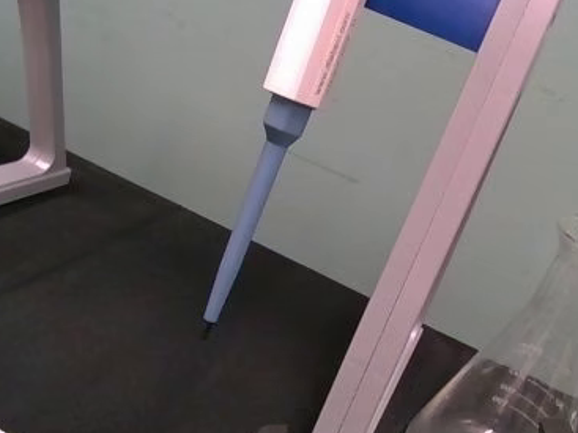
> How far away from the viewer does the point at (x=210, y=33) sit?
Around 0.735 metres.
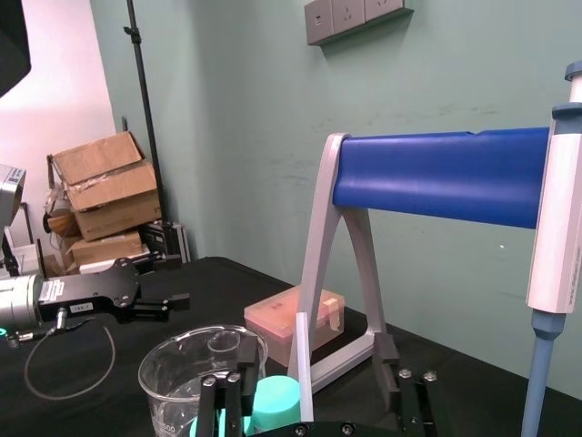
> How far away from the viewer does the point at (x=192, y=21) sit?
Around 1.267 metres.
